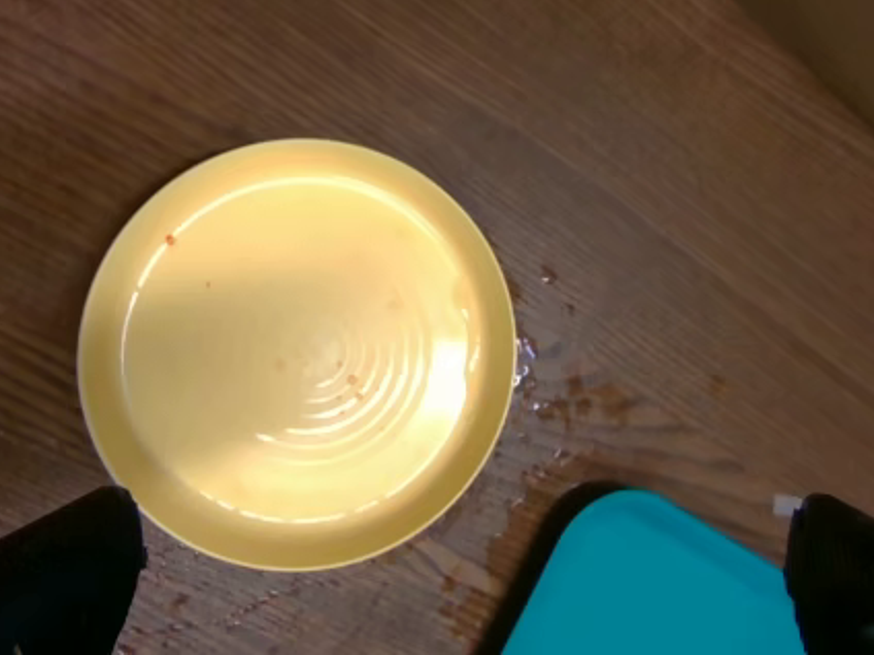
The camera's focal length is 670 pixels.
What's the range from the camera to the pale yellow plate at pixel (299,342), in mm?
approximately 308 millimeters
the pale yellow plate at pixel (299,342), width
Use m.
approximately 0.188 meters
